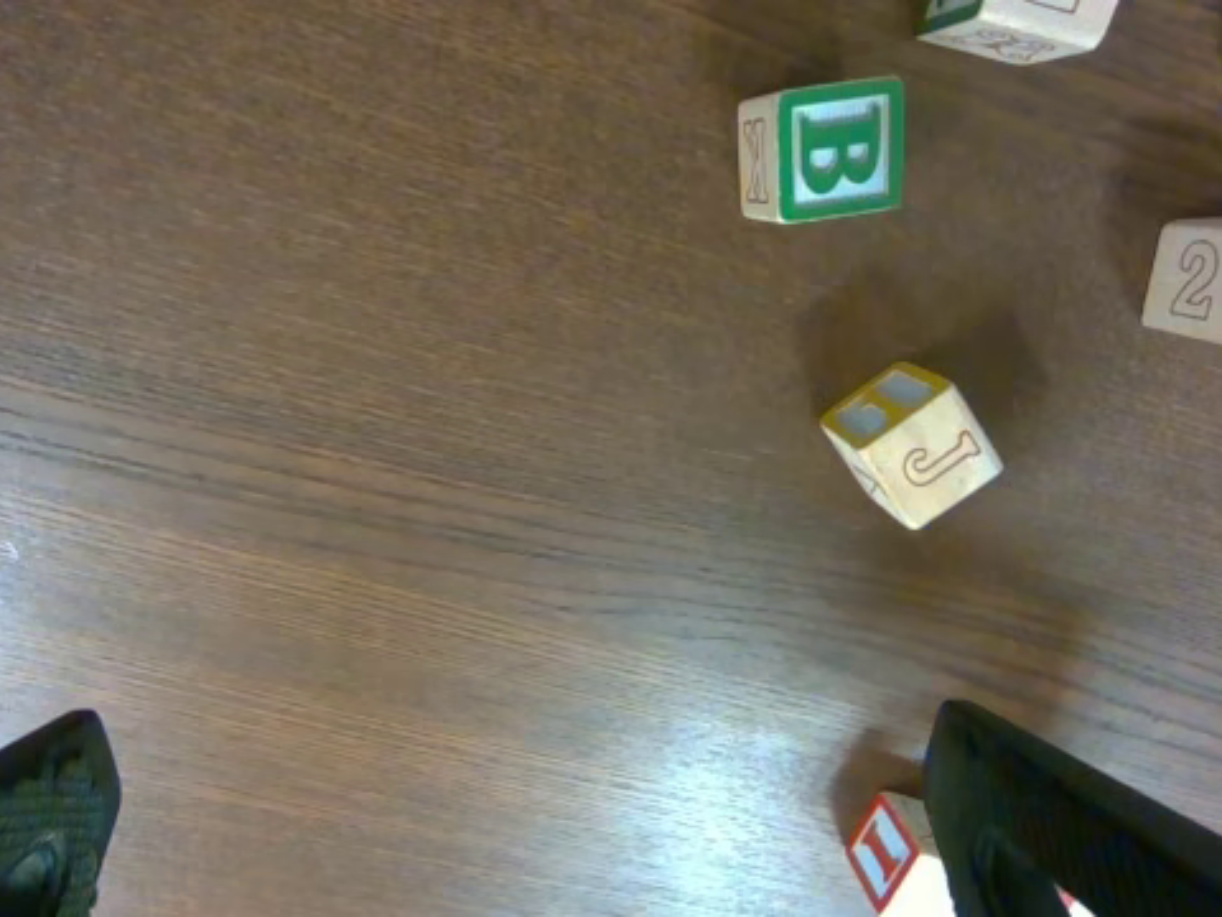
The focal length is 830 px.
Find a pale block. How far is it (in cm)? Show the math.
Position in the image: (907, 434)
Edges: (871, 383), (954, 502)
Apparent span = √((954 - 871)² + (502 - 383)²) = 145 px
True span ≈ 4.0 cm
Distance = focal length · true span / apparent span = 830 · 4.0 / 145 = 22.9 cm
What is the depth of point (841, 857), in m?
0.302
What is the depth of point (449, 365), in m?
0.237
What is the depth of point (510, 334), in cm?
23.5
